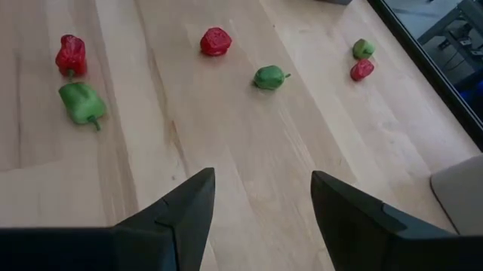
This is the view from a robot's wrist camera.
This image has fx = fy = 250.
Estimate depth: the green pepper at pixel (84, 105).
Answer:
That's 19.8 centimetres.
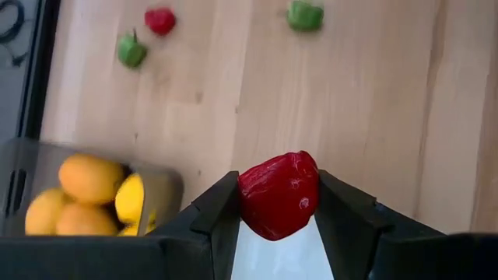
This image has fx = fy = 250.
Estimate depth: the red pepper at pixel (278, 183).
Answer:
That's 9.3 centimetres.
